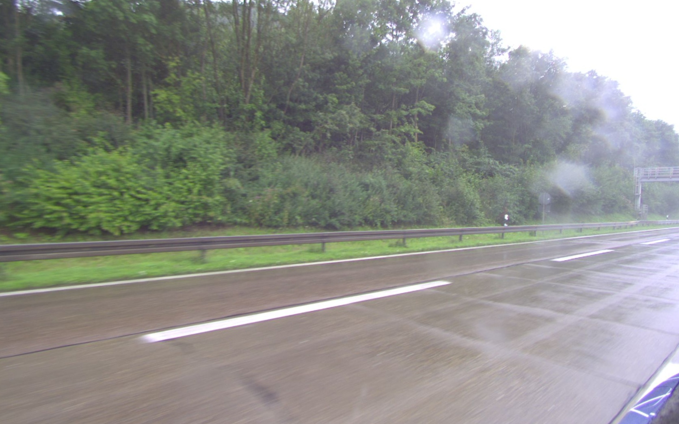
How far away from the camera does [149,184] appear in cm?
1363

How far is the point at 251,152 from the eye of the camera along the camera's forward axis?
19.7 meters

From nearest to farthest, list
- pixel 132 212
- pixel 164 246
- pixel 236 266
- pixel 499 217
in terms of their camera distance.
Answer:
pixel 164 246, pixel 236 266, pixel 132 212, pixel 499 217

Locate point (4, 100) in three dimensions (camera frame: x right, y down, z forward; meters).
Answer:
(-10.61, -3.41, 12.23)

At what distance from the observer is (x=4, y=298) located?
23.1 feet

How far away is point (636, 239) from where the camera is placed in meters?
21.9

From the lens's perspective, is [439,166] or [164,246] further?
[439,166]

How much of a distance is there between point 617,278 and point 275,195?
12.6 meters

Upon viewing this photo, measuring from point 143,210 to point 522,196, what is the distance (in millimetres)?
27516

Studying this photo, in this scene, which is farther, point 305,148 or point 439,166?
point 439,166

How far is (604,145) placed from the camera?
57.5m

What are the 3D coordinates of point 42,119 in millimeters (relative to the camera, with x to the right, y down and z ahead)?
(-11236, -3374, 14689)

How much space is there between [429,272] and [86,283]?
740 cm

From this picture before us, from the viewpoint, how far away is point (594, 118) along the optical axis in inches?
2351

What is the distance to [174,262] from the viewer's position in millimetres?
9540

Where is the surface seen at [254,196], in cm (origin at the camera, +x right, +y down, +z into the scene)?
(-343, -59, 1604)

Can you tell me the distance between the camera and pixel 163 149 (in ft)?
48.4

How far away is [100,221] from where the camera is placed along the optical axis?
12345mm

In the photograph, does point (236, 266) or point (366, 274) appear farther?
point (236, 266)

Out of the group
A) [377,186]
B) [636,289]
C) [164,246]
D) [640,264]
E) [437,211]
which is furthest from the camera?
[437,211]

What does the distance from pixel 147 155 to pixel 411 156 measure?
17.9 m

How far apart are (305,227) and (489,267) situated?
376 inches

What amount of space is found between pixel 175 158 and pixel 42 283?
8.77m
